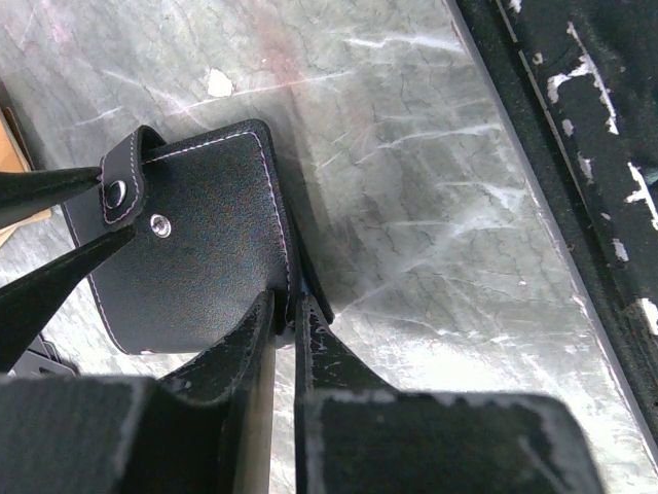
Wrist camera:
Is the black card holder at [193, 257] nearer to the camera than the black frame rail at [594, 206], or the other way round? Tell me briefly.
Going with the black frame rail.
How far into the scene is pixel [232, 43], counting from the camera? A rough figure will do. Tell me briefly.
Approximately 14 centimeters.
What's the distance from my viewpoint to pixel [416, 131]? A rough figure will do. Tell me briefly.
It's roughly 12 centimeters from the lens.
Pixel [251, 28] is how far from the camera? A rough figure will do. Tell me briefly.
Approximately 13 centimeters.
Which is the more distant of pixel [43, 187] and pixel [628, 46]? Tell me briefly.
I think pixel [43, 187].
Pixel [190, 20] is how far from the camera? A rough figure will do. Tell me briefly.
14 centimeters.
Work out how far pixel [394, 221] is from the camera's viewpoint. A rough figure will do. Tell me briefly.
Around 13 centimeters.
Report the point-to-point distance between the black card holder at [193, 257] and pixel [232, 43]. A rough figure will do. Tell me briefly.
Best guess: 7 centimeters.
